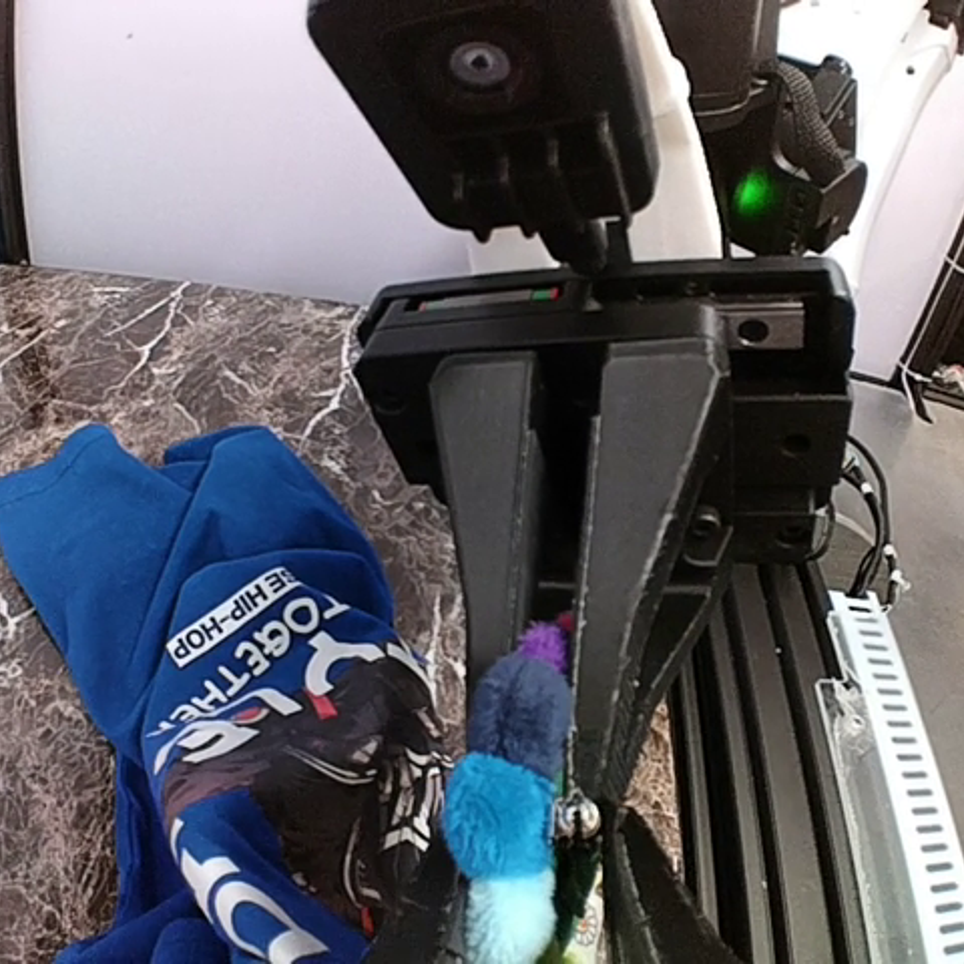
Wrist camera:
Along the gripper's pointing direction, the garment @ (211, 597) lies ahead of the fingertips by 146 millimeters.
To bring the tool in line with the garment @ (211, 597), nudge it left.
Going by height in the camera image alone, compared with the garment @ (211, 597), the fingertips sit lower.
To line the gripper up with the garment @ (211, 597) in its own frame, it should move 120 millimeters to the left and 57 millimeters down.
